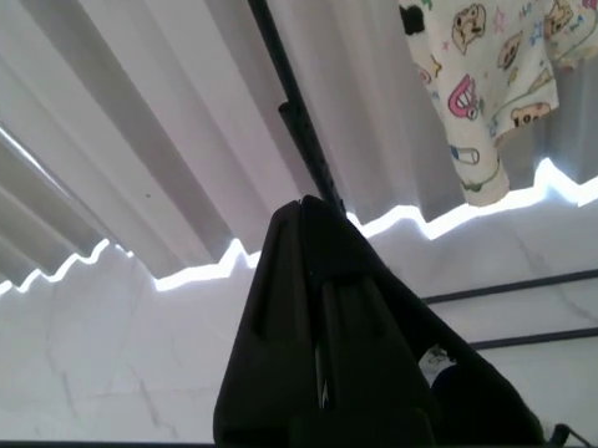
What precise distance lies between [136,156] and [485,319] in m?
1.070

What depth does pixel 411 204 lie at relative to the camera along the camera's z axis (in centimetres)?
129.7

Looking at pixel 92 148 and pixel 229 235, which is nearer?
pixel 92 148

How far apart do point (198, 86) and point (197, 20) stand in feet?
0.554

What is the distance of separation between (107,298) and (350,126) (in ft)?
3.660

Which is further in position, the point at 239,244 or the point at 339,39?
the point at 239,244

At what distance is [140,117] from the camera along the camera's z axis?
1.161 m

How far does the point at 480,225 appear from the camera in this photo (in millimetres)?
1206

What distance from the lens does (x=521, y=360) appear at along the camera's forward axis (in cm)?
95.4

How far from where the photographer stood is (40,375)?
1.402 metres

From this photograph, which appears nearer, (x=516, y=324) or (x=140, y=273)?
(x=516, y=324)

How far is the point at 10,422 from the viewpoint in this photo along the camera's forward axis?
4.324 ft

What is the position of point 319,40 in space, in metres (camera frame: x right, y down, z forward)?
(0.048, -0.459, 1.020)

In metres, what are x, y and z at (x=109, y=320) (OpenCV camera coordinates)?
(-0.711, 0.360, 1.460)

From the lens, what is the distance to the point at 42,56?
39.57 inches

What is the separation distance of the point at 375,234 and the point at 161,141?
73.4cm

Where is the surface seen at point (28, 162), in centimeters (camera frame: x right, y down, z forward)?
(-97.2, -22.2, 137.5)

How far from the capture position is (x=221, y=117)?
1.137 metres

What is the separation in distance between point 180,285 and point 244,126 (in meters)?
0.641

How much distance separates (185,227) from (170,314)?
30.8cm

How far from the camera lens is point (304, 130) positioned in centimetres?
63.7
